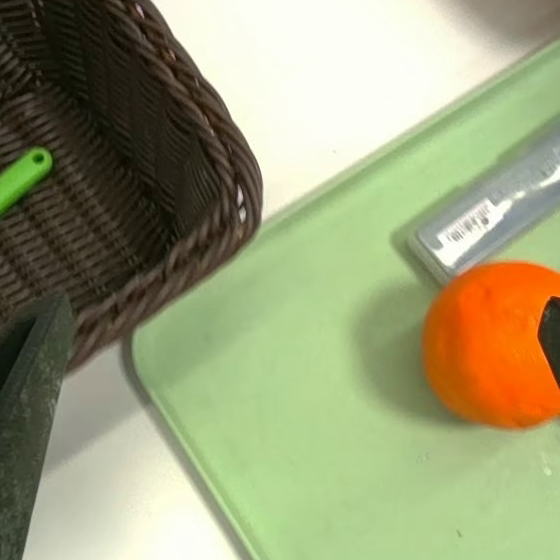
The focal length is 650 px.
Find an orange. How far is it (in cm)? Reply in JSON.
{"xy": [489, 373], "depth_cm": 26.0}
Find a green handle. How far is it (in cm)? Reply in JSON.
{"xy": [16, 180], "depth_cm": 33.6}
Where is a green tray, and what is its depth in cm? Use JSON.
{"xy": [422, 521], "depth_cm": 31.4}
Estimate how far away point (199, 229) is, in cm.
24.5
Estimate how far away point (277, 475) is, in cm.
32.1
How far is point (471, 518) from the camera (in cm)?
31.3
